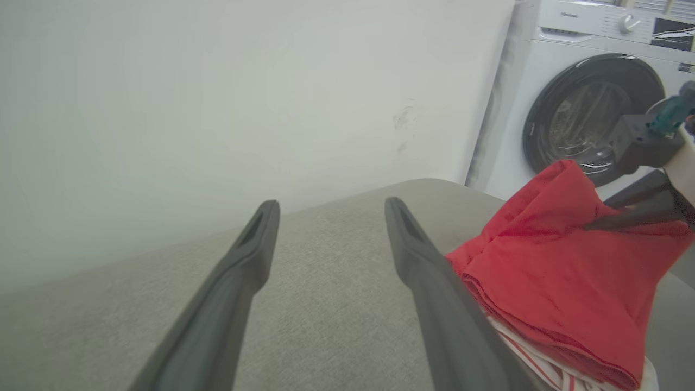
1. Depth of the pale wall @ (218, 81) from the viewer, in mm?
453 millimeters
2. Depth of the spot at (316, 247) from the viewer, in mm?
340 millimeters
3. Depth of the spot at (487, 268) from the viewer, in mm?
281 millimeters
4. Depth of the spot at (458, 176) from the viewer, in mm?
1141 millimeters
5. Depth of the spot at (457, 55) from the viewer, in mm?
848 millimeters
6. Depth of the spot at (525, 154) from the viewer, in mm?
1019 millimeters
